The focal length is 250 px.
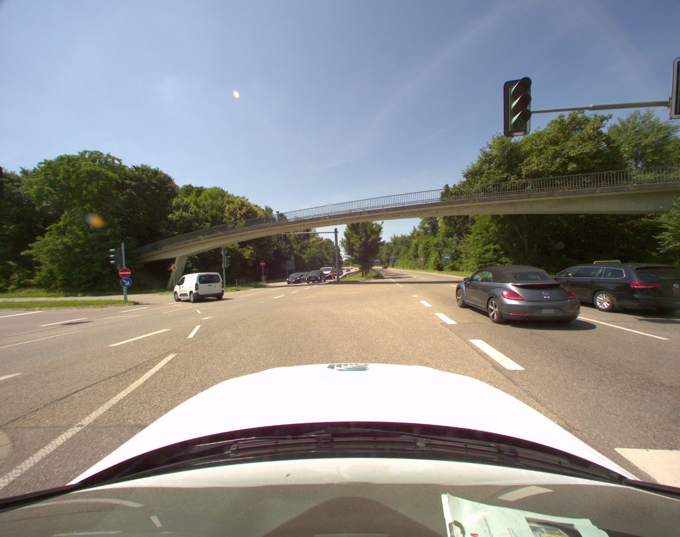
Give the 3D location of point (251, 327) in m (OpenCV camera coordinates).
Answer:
(-2.52, 1.63, 6.90)

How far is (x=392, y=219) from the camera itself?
22973 mm

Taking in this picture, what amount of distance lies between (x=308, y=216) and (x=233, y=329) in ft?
71.7

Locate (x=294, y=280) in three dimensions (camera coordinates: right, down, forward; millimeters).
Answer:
(-6554, 1752, 32966)

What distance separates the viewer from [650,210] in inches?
611

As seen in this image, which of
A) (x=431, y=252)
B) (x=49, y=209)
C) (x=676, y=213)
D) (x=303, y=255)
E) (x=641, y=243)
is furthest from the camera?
(x=303, y=255)

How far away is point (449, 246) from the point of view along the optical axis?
40641 millimetres

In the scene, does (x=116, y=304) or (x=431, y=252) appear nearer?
(x=116, y=304)

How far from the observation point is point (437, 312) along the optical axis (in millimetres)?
8238

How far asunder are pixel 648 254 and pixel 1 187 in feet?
154

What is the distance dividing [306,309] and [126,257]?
36976 millimetres

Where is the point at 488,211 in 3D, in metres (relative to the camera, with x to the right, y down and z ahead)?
(10.74, -4.11, 18.99)

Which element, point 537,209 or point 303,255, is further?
point 303,255

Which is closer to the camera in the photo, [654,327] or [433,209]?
[654,327]

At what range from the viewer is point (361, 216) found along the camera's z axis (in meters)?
22.7

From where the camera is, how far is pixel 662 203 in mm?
15327

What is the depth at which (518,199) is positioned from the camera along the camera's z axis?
708 inches

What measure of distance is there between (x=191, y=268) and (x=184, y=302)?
23.4 metres

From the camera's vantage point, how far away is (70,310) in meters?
15.4

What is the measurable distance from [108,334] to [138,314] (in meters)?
5.60

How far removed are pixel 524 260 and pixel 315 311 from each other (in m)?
23.7

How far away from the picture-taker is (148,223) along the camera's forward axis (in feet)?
126

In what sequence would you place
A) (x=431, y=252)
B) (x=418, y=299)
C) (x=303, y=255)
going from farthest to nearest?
(x=303, y=255), (x=431, y=252), (x=418, y=299)
